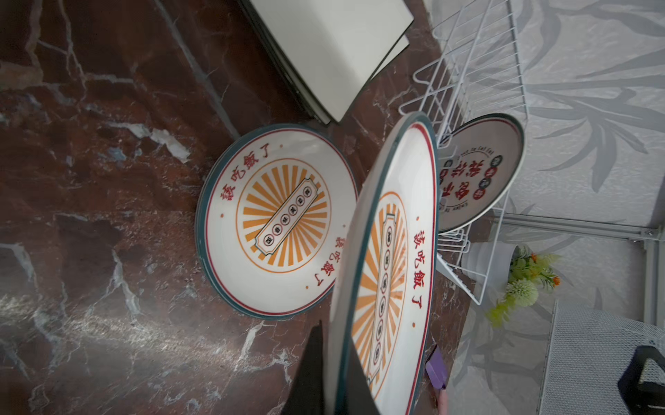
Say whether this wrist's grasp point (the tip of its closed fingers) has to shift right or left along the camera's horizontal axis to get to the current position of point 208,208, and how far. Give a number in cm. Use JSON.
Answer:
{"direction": "left", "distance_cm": 10.6}

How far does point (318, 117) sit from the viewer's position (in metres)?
0.25

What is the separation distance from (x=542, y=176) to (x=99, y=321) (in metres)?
0.96

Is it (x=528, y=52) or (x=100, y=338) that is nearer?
(x=100, y=338)

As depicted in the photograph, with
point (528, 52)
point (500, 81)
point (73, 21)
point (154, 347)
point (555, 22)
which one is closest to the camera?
point (73, 21)

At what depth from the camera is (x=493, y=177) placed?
315 mm

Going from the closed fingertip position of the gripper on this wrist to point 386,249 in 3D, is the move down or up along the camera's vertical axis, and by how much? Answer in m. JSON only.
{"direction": "up", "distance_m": 0.023}

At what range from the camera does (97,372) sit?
185mm

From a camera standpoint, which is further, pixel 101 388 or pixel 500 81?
pixel 500 81

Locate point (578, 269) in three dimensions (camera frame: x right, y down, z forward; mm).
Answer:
(759, 182, 714)

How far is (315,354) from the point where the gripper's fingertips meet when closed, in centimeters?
1.9

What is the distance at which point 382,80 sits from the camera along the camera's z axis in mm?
378

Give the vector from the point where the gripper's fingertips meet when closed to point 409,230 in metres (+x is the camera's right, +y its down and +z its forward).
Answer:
(0.068, -0.031, 0.108)

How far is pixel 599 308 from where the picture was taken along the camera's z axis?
65.1 centimetres

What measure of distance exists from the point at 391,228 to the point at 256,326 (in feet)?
0.67

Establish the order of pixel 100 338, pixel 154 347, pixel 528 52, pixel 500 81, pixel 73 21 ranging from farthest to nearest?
1. pixel 500 81
2. pixel 528 52
3. pixel 154 347
4. pixel 100 338
5. pixel 73 21

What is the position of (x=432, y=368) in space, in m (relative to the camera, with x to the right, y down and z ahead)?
(0.256, 0.384, 0.588)

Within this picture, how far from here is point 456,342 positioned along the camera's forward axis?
0.72 meters

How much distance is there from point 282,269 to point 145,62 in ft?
0.72

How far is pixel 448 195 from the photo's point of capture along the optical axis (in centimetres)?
37.5

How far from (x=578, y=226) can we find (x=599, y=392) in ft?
1.41

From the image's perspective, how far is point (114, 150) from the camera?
17.9cm

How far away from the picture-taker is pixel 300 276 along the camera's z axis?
294 millimetres

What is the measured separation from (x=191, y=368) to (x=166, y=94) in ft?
0.79

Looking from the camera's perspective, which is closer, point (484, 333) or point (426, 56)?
point (426, 56)

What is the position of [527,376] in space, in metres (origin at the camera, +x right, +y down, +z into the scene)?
(0.561, 0.456, 0.665)
